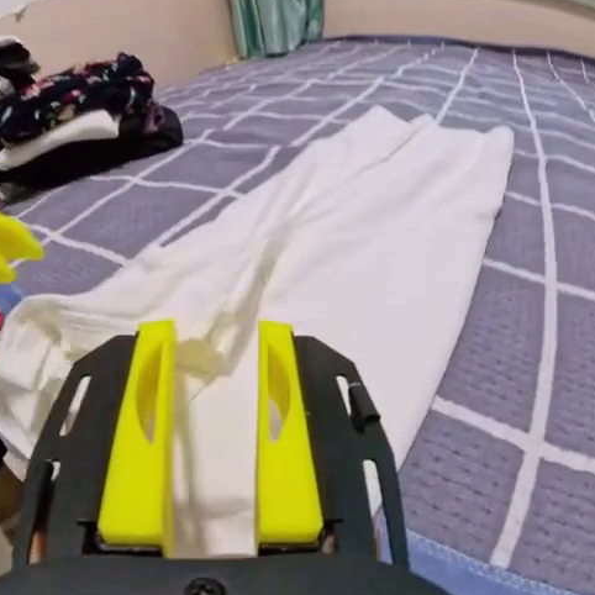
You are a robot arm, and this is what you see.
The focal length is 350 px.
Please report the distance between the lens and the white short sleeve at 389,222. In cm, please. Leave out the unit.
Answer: 42.2
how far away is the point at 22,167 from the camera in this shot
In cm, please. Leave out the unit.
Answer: 65.8
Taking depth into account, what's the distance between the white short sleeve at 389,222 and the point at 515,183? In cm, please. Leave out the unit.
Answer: 30.3
